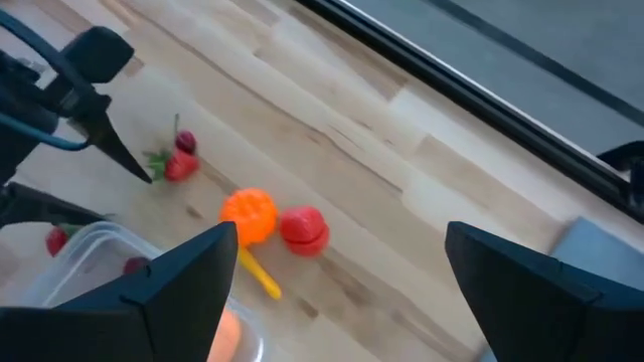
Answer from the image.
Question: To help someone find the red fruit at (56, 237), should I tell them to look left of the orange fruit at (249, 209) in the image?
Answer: yes

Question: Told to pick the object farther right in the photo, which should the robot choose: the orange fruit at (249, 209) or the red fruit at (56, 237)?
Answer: the orange fruit

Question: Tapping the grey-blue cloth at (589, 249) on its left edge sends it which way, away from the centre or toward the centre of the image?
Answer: away from the centre

